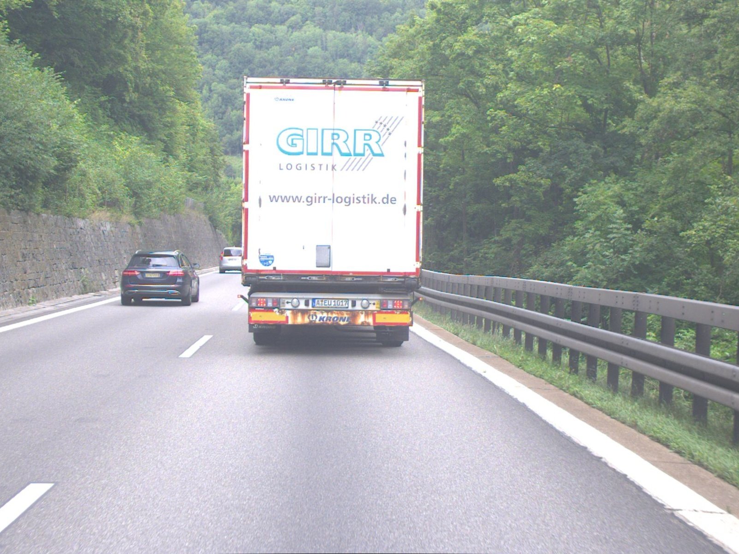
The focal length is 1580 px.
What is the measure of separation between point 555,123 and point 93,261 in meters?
16.5

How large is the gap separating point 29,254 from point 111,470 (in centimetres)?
2820

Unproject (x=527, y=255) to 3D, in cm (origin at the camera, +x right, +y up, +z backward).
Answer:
(653, 90, -6554)

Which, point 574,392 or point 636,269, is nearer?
point 574,392

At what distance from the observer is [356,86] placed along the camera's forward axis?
71.0ft

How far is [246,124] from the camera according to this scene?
2160 cm

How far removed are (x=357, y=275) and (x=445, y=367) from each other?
5.71 ft

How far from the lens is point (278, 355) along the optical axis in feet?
73.8

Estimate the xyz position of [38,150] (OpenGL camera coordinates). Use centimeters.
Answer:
(-774, 294, -3681)

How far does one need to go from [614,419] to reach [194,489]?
6.10 m

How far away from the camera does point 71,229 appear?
1813 inches

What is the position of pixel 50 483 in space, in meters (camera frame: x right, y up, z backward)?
(-2.12, -1.36, -10.48)

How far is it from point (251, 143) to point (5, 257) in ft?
50.3

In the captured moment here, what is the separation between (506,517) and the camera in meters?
9.39

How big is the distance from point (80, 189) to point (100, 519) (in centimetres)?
4132

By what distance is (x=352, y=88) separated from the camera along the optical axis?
71.2 ft

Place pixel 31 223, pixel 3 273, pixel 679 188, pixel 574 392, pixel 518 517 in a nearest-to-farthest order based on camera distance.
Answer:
pixel 518 517
pixel 574 392
pixel 3 273
pixel 31 223
pixel 679 188

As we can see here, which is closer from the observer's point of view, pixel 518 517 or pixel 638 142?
pixel 518 517

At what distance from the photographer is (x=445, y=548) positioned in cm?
823

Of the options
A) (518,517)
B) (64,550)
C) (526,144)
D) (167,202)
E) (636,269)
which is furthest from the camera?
(167,202)

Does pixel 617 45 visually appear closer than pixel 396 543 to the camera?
No

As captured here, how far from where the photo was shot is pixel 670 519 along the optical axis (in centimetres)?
931

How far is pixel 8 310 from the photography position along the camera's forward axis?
1345 inches
